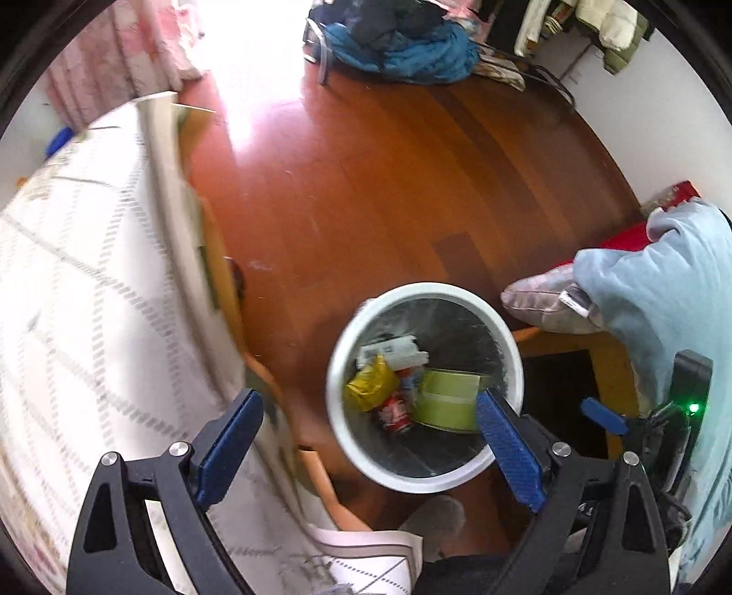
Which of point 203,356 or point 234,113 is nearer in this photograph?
point 203,356

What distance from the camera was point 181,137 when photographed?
213 mm

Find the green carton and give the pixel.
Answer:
(446, 401)

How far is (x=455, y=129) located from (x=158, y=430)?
1.037 meters

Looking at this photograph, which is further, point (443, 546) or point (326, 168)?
point (326, 168)

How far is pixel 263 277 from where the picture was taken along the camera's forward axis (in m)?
0.567

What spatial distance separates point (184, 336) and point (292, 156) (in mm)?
645

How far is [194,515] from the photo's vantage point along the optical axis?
4.2cm

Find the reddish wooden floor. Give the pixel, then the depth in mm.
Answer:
(366, 183), 661 mm

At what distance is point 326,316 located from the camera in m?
0.576

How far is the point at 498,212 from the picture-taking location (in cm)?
72.9

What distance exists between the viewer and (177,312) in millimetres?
156

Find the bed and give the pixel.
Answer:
[83, 293]

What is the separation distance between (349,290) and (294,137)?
0.473 metres

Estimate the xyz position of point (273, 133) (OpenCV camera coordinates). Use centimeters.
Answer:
(-26.6, -49.7, 64.7)

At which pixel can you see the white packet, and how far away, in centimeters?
(389, 350), 47.3 centimeters

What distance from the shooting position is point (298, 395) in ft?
1.747

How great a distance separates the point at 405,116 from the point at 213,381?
3.004ft

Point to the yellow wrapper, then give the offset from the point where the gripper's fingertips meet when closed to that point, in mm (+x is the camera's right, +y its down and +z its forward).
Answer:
(371, 387), offset (5, 84, 291)

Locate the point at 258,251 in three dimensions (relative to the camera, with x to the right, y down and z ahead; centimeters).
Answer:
(-24.0, -12.8, 57.5)

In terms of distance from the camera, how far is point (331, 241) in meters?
0.611

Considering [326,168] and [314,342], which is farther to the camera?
[326,168]

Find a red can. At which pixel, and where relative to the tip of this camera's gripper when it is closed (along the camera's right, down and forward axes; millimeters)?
[396,412], offset (47, 133, 308)
